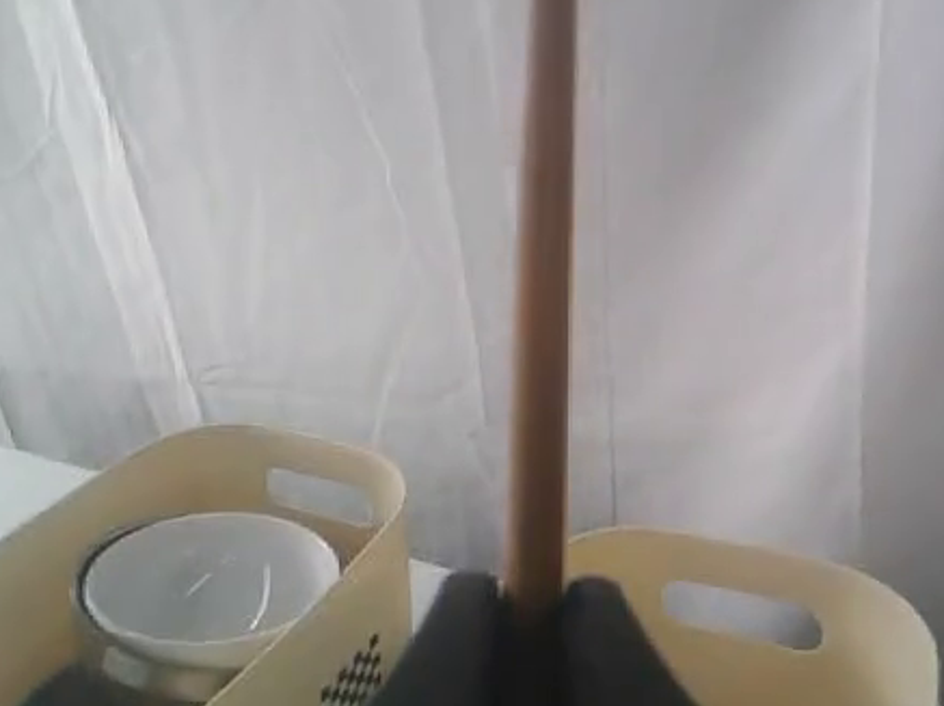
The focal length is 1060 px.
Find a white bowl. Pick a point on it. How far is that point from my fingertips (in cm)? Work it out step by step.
Where the fingertips would meet: pixel (525, 650), depth ~ 12.0 cm
White bowl: pixel (199, 590), depth ~ 54.2 cm
Ahead = object depth - fingertip depth = 54.2 - 12.0 = 42.2 cm
Right of the fingertips ~ -16.7 cm
Down from the fingertips ~ 8.1 cm
Straight-line distance = sqrt(ahead**2 + right**2 + down**2) = sqrt(42.2**2 + (-16.7)**2 + 8.1**2) = 46.1 cm
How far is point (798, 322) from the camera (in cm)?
59.5
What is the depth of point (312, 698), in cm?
50.8
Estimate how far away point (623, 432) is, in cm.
69.5
